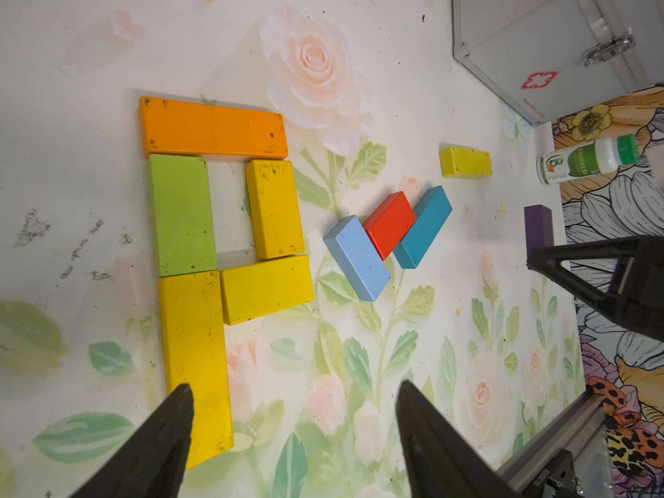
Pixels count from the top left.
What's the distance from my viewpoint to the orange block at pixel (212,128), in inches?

6.2 in

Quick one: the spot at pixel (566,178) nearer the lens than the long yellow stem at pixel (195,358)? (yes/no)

no

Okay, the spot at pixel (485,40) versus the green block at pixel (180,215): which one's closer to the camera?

the green block at pixel (180,215)

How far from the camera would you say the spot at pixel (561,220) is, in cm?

57.2 cm

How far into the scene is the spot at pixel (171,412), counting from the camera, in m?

0.075 m

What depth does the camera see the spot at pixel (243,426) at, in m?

0.172 m

